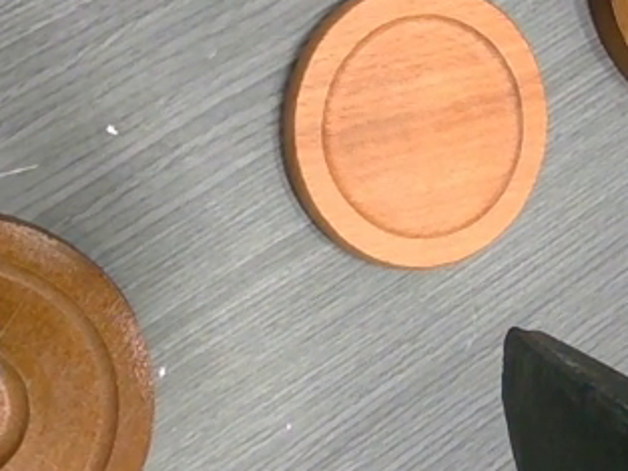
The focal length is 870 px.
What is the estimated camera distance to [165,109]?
0.818 ft

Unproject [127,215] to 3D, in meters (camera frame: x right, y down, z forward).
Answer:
(-0.054, -0.006, 0.249)

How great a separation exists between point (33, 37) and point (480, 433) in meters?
0.195

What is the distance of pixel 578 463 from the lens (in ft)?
0.380

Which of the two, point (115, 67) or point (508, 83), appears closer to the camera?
point (115, 67)

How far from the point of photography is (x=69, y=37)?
0.777 ft

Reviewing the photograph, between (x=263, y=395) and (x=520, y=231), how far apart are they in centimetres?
10.3

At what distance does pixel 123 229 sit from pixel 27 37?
0.196 feet

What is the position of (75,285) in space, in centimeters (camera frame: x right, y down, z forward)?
(-6.6, 1.4, 23.7)

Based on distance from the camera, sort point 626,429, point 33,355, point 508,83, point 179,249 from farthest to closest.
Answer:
point 508,83 > point 179,249 > point 33,355 > point 626,429

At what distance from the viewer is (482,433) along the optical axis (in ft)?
0.995

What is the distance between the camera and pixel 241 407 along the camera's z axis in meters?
0.269

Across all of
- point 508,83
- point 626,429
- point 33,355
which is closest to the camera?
point 626,429

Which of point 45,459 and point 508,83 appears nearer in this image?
point 45,459

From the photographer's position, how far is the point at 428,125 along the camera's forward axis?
0.275 m

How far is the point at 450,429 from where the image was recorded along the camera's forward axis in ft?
0.978

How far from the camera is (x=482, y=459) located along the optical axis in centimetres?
30.4

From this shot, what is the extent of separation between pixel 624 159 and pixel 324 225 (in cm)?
11.7

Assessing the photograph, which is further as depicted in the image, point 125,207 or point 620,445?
point 125,207

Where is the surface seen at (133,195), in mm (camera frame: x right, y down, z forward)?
(-53, -12, 249)

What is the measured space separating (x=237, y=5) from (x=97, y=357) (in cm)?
11.0

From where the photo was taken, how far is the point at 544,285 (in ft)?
1.000

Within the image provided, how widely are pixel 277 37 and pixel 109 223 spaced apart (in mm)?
75
